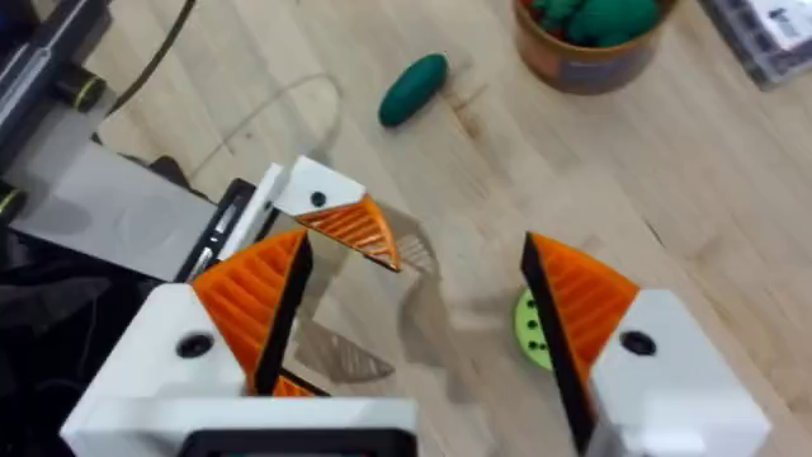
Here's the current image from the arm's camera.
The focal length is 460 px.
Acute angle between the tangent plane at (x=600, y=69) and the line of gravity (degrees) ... 6°
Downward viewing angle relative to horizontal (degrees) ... 78°
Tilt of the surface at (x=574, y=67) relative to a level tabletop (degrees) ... 86°
